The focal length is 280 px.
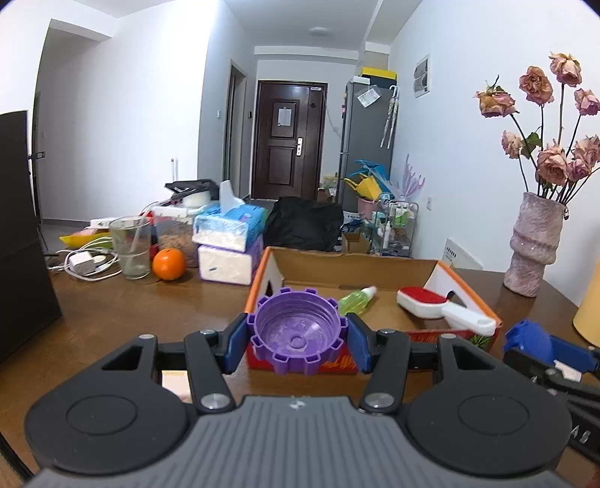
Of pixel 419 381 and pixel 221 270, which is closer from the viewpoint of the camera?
pixel 419 381

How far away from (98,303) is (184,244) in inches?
8.34

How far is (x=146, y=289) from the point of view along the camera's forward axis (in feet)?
1.482

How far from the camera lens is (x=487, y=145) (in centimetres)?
108.6

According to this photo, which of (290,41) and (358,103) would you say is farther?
(290,41)

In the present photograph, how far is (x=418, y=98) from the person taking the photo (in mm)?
2025

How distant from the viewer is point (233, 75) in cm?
321.5

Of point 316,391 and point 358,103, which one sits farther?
point 358,103

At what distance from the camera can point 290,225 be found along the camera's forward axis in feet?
6.032

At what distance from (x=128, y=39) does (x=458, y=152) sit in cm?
348.0

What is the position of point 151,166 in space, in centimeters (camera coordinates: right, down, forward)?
(-156.0, -89.3, 259.3)

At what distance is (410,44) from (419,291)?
2.841 metres

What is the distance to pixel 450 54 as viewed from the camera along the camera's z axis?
1.334 metres

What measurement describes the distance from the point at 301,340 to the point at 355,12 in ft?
11.869

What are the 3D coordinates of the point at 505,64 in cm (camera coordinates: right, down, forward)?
(95.3, -85.5, 80.5)

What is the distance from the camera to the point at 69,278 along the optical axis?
43.9 centimetres

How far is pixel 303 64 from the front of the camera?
3.962 meters
